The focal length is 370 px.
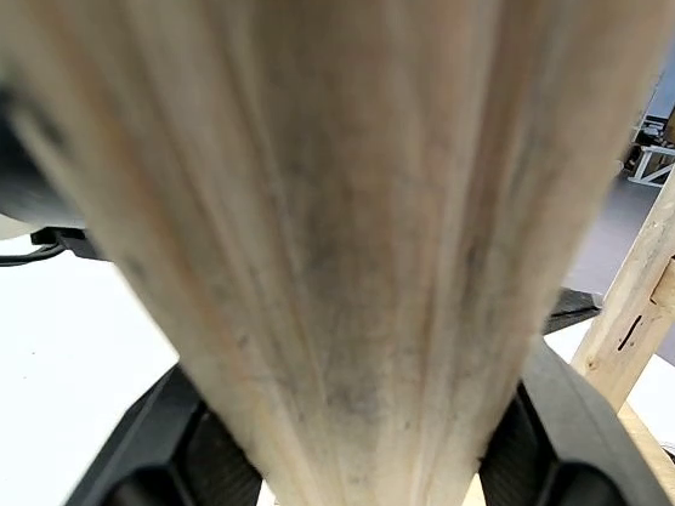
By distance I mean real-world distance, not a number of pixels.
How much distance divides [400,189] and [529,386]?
4.0 cm

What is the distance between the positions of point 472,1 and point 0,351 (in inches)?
18.72

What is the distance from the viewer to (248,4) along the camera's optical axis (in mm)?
45

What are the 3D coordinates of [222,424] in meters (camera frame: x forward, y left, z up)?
(0.066, 0.021, -0.031)

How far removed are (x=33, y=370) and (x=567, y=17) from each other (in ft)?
1.469

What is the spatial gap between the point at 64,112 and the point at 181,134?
1.6 cm

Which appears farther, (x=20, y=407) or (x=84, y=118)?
(x=20, y=407)

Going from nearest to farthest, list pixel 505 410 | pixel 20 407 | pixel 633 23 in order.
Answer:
1. pixel 633 23
2. pixel 505 410
3. pixel 20 407

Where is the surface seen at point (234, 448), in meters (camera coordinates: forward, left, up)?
(0.068, 0.019, -0.037)

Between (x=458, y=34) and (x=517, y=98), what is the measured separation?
0.039 ft

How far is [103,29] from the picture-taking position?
4.4cm

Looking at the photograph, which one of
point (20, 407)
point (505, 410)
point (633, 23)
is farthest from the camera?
point (20, 407)

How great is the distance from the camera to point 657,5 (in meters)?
0.042

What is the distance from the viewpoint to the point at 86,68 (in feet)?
0.165

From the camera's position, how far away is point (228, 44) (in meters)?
0.049

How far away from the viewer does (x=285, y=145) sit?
0.054 metres

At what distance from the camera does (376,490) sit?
0.073m

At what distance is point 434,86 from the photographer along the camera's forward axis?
0.160 ft

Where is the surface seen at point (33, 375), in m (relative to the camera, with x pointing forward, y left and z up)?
(0.340, 0.270, -0.110)

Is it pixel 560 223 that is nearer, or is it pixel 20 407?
pixel 560 223

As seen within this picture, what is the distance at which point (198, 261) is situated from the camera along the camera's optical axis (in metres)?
0.052

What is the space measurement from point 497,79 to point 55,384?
417mm
